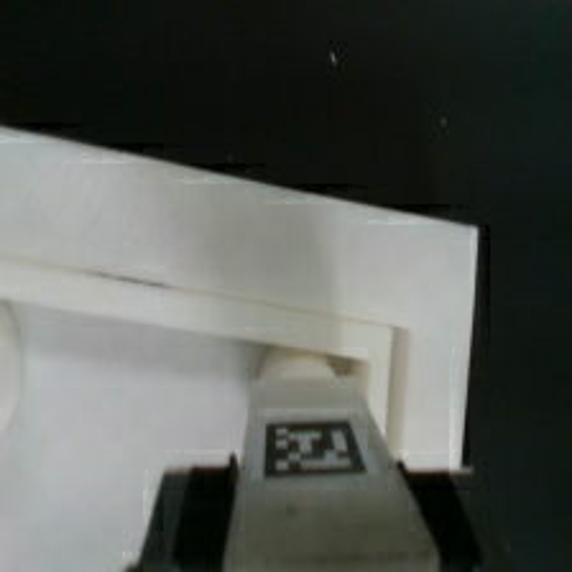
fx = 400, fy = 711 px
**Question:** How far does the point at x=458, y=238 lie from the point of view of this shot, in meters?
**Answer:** The depth is 0.128 meters.

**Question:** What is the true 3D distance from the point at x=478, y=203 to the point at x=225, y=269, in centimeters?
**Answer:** The distance is about 10.0 centimeters.

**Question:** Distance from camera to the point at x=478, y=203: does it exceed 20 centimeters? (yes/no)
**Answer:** No.

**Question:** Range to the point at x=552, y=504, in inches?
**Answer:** Estimated at 6.6 inches.

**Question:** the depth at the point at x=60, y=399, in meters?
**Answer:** Its depth is about 0.147 meters.

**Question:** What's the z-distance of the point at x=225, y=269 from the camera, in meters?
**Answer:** I'd estimate 0.123 meters.

